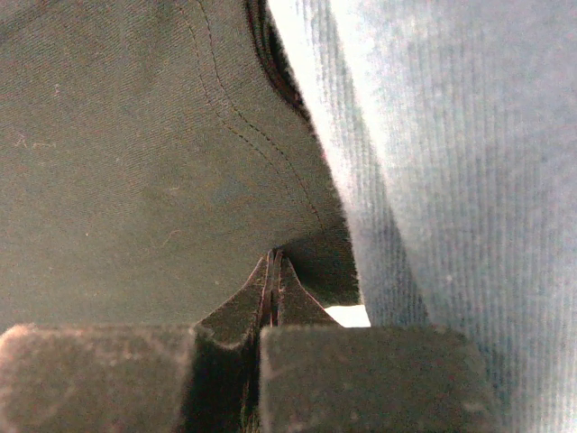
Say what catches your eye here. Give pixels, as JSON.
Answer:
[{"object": "slate-blue t-shirt", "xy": [451, 180]}]

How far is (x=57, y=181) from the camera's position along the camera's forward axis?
0.525ft

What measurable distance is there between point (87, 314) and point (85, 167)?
0.328ft

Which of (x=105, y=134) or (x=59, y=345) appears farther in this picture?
(x=105, y=134)

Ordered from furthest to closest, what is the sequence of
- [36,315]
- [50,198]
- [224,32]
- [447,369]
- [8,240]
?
[36,315]
[8,240]
[50,198]
[224,32]
[447,369]

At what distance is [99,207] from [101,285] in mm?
52

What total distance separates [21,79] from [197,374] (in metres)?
0.16

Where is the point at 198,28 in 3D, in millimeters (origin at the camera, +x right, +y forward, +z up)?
(-29, 112, 61)

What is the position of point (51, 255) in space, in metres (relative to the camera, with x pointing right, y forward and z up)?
(-0.128, 0.187, -0.020)

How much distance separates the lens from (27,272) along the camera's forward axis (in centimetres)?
20.1

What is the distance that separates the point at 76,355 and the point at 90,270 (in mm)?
175

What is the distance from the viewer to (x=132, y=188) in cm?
15.1

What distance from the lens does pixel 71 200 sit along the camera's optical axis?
0.537 feet

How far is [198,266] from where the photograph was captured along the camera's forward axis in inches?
6.44

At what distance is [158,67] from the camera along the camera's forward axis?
122mm

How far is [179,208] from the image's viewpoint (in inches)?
5.89

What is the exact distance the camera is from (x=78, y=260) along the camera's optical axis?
184 millimetres

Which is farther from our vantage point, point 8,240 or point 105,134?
point 8,240
